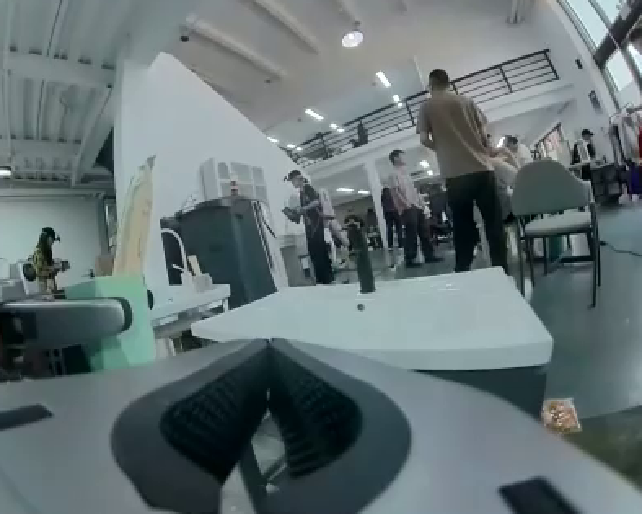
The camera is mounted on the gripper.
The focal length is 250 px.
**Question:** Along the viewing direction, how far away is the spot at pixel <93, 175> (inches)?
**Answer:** ~111.3 in.

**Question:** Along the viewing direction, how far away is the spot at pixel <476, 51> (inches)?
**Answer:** ~163.9 in.

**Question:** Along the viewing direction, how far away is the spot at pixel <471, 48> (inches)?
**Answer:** ~164.5 in.

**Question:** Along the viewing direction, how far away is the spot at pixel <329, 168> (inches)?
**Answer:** ~237.4 in.

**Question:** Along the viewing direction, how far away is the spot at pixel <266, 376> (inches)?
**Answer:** ~4.1 in.

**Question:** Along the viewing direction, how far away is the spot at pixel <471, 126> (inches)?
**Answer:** ~63.8 in.

